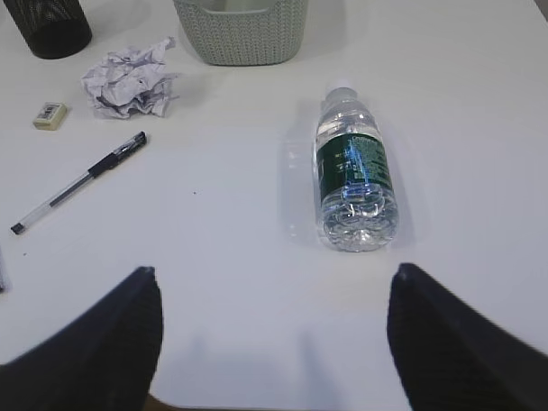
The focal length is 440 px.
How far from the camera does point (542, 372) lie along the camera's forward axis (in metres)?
0.071

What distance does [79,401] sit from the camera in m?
0.075

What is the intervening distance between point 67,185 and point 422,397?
1.357 ft

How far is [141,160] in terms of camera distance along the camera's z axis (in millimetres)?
448

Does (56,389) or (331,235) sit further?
(331,235)

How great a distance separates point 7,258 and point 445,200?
0.388 meters

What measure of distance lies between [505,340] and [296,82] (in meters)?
0.454

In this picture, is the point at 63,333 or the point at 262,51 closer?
the point at 63,333

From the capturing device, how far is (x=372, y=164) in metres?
0.352

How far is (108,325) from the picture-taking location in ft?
0.289

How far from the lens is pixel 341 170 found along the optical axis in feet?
1.154

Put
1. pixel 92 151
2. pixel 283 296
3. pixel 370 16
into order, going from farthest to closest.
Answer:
pixel 370 16 → pixel 92 151 → pixel 283 296

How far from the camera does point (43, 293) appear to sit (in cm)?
37.0

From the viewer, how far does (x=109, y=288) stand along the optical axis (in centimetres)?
36.8

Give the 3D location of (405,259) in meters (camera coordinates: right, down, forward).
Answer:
(0.108, 0.044, 0.366)

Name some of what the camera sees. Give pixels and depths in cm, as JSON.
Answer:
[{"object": "bottle", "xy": [351, 178], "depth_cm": 34.3}, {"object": "pen holder", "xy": [45, 17], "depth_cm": 51.6}]

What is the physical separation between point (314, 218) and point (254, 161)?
0.293 ft

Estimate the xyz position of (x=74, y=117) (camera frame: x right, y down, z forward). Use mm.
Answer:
(-221, -98, 491)
